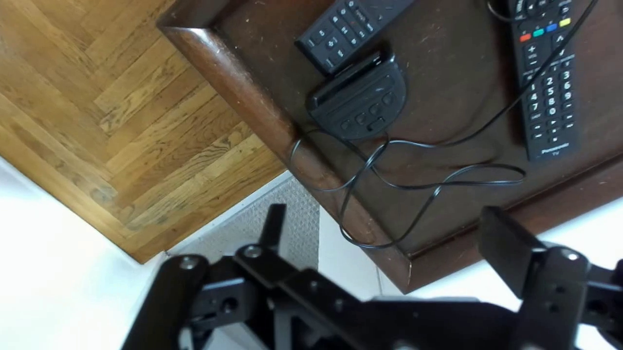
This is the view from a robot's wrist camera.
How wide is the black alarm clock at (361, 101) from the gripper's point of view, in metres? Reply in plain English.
0.089 meters or so.
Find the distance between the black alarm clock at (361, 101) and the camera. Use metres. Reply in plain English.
0.330 meters or so.
